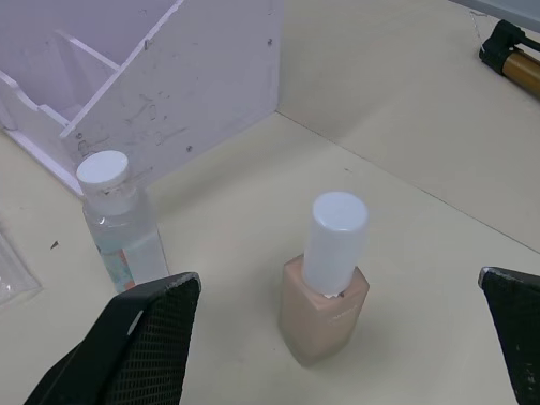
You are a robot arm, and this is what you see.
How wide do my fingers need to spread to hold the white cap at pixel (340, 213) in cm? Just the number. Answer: 2.2
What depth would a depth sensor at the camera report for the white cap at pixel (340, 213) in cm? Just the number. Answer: 16.9
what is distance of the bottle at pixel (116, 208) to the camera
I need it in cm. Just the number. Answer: 18.5
